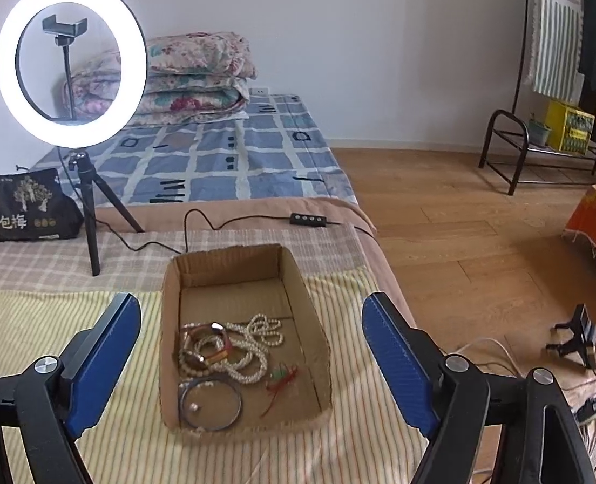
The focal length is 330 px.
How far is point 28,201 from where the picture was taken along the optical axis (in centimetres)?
47.8

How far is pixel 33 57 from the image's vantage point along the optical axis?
73.0 centimetres

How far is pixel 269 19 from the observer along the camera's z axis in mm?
1321

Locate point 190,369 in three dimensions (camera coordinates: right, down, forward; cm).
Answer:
(-12.2, 15.5, 36.0)

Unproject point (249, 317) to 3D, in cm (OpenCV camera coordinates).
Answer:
(-6.3, 10.2, 43.4)

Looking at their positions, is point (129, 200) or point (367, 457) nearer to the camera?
point (367, 457)

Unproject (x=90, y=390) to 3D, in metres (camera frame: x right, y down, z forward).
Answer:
(-0.052, 0.041, 0.068)

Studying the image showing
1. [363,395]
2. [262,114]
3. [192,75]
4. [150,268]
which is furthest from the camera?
[262,114]

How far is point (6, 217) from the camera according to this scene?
476 millimetres

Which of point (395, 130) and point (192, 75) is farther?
point (395, 130)

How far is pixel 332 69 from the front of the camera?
59.73 inches

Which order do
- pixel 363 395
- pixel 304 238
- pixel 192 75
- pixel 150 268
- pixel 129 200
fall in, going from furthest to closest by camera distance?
pixel 192 75
pixel 129 200
pixel 304 238
pixel 150 268
pixel 363 395

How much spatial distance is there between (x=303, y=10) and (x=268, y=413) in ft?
5.315

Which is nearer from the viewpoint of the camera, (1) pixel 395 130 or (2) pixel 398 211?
(2) pixel 398 211

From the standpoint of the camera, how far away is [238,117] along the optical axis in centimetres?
117.8

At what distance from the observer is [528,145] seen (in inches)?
51.15

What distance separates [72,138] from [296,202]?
17.59 inches

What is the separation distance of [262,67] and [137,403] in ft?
5.100

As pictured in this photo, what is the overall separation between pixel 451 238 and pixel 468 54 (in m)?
1.153

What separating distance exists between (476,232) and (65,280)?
133.4 centimetres

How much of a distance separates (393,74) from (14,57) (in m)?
1.690

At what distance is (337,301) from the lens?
0.469 meters

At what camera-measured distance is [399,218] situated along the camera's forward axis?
4.116 feet
